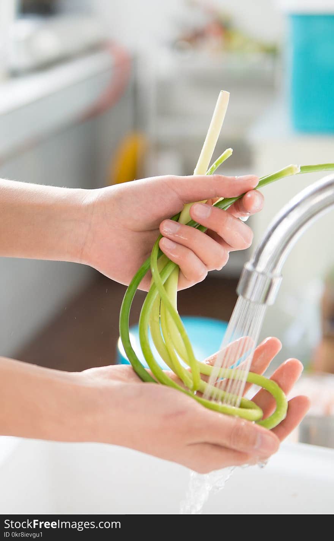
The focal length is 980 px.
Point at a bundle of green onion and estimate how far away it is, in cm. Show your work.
Location: (170, 318)
Endpoints: (184, 391), (222, 91)
Size in the image = √((222 − 184)² + (391 − 91)²) = 302 px
Actual size ≈ 24.0 cm
Distance from the camera = focal length × actual size ÷ size in the image = 980 × 24.0 ÷ 302 = 77.9 cm
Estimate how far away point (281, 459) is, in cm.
90.4
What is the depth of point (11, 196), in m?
0.893
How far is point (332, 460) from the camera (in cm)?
89.9
